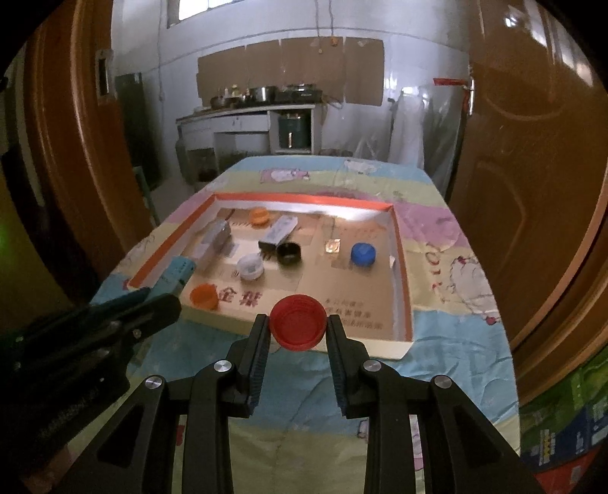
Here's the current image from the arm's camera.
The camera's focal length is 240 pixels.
toward the blue cap @ (361,252), the camera-relative depth direction for the red bottle cap @ (298,319): farther
toward the cartoon-print cloth @ (296,439), the camera-relative depth direction for the blue cap @ (361,252): closer
the on-screen vertical direction for getting the cartoon-print cloth @ (296,439) to the red bottle cap @ (298,319) is up
Looking at the image, the cartoon-print cloth @ (296,439) is positioned relative to the blue cap @ (361,252) in this vertical direction: down.
